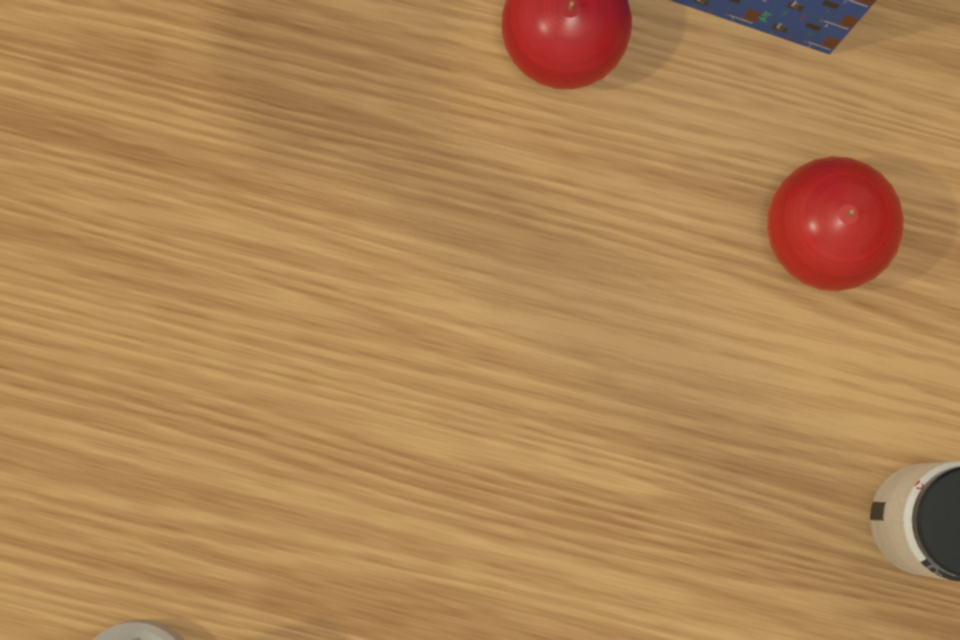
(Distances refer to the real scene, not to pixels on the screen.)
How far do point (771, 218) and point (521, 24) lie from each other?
7.39 inches

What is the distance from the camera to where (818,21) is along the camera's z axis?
1.107m

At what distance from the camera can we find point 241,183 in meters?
1.151

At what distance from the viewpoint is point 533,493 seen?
113.6 cm

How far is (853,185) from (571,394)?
8.32 inches

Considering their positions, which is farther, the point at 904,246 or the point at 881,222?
the point at 904,246

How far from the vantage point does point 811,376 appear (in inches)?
45.12

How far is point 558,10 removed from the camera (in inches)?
42.95

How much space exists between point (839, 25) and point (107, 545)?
53.7 centimetres

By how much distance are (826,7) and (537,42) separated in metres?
0.168

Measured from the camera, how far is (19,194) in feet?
3.767

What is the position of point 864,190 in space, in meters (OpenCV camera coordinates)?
(0.224, -0.075, 1.085)

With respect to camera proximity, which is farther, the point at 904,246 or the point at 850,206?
the point at 904,246

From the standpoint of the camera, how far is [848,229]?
3.545 feet

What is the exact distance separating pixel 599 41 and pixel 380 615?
36.8 cm

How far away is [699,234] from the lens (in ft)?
3.783

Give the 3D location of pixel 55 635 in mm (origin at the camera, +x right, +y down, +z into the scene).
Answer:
(-256, 190, 1123)

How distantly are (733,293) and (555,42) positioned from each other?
19.3 cm

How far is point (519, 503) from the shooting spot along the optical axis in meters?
1.136

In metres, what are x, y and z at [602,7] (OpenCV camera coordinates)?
(0.072, -0.183, 1.095)
